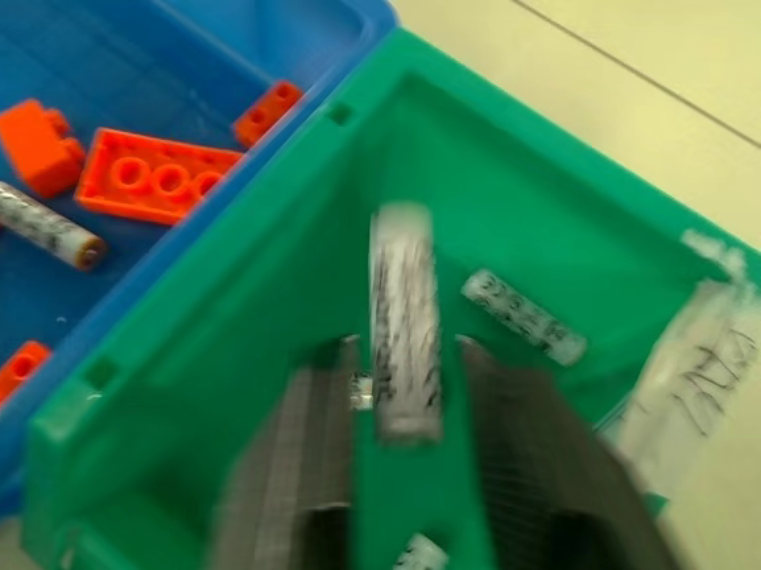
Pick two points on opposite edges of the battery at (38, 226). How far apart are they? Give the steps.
True size ≈ 1.3 cm
Endpoints: (31, 240), (49, 208)
Size in the image = √((49 - 31)² + (240 - 208)²) = 37 px
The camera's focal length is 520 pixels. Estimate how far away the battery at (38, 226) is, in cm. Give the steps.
Depth = focal length × true size / size in the image = 520 × 1.3 / 37 = 18.3 cm
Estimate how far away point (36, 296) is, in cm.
18.1
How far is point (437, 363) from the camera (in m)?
0.101
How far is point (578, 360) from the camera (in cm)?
18.8
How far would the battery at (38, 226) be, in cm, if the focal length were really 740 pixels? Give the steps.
Depth = focal length × true size / size in the image = 740 × 1.3 / 37 = 26.0 cm
